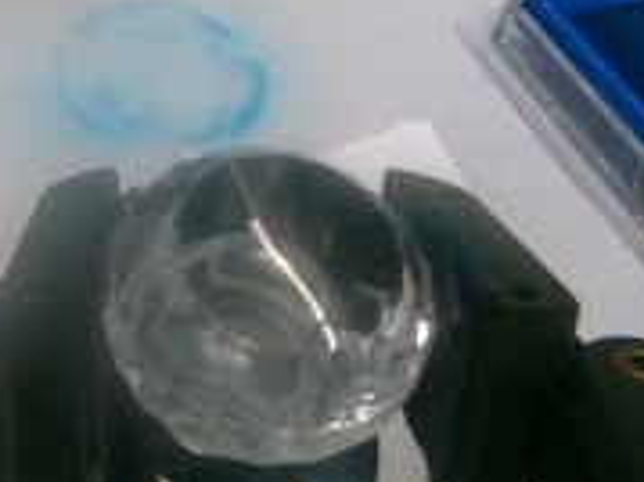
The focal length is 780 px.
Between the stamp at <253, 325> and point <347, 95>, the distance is 111 millimetres.
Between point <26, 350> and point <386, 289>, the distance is 38 millimetres.
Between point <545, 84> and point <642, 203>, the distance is 35 millimetres.
